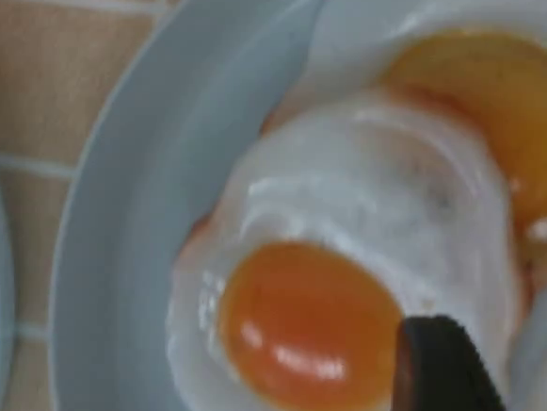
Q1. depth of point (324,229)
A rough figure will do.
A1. 16 cm.

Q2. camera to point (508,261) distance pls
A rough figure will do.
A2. 16 cm.

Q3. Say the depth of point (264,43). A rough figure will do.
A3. 17 cm.

